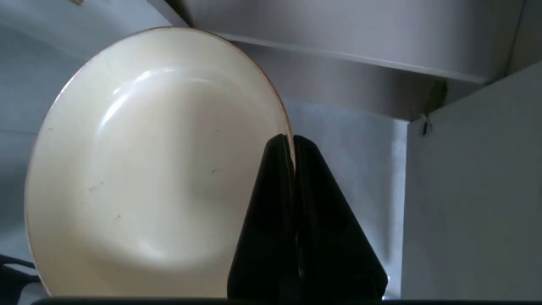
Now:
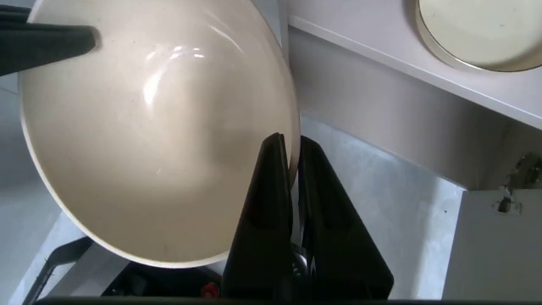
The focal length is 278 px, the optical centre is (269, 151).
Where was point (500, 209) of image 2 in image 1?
[423, 133]
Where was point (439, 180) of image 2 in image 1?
[395, 121]
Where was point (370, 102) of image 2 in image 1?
[312, 69]
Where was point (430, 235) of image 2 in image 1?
[396, 169]
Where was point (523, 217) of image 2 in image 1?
[433, 135]
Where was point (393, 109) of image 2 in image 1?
[332, 71]
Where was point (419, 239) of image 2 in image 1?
[387, 174]
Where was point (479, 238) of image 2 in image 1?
[418, 160]
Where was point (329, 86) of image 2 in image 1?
[275, 65]
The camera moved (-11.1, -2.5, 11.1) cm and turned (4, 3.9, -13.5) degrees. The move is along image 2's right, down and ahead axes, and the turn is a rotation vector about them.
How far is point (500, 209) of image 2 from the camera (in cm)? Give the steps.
Match in image 1: (423, 133)
Lens distortion: small
Corrected for the turn = (423, 133) rotated by (-4, -3.9, 13.5) degrees = (397, 186)
Parallax in x = 397 - 500 = -103 px
Pixels from centre = 397 - 269 = 128 px
Depth = (focal length * move right - pixels from centre * move ahead) / parallax = (278 * (-11.1) - 128 * 11.1) / (-103) = (-3085.8 - 1420.8) / (-103) = -4506.6 / (-103) = 43.8 cm
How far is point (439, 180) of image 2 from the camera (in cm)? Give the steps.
Match in image 1: (395, 121)
Lens distortion: small
Corrected for the turn = (395, 121) rotated by (-4, -3.9, 13.5) degrees = (374, 168)
Parallax in x = 374 - 439 = -65 px
Pixels from centre = 374 - 269 = 105 px
Depth = (focal length * move right - pixels from centre * move ahead) / parallax = (278 * (-11.1) - 105 * 11.1) / (-65) = (-3085.8 - 1165.5) / (-65) = -4251.3 / (-65) = 65.4 cm
